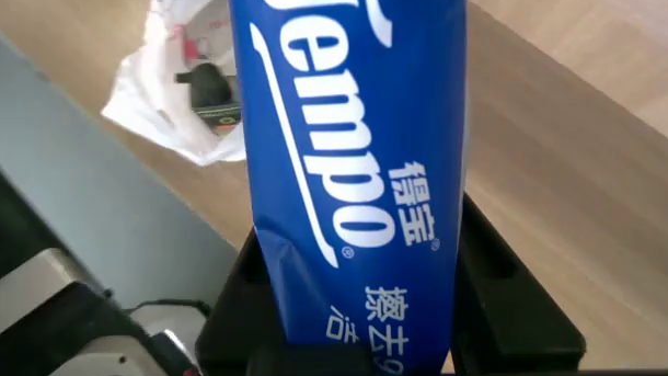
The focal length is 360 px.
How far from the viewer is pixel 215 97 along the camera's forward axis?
1.161 feet

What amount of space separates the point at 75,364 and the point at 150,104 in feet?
0.920

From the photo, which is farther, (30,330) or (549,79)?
(549,79)

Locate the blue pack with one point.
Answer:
[354,158]

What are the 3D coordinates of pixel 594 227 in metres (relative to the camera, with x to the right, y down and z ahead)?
(0.326, 0.050, 0.451)

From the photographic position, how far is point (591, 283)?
1.442 feet

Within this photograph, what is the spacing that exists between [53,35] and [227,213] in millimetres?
359

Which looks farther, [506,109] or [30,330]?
[506,109]

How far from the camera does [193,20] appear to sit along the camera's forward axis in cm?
45.6

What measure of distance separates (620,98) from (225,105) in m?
0.481

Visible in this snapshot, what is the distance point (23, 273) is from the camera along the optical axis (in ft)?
1.205

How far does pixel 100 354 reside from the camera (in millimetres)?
357

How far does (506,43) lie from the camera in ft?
1.620

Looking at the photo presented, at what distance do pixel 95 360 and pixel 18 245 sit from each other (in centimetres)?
14.8

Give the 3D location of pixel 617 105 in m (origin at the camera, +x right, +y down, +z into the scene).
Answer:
(0.369, -0.107, 0.470)

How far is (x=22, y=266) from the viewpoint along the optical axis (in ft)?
1.211

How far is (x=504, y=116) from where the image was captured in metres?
0.471
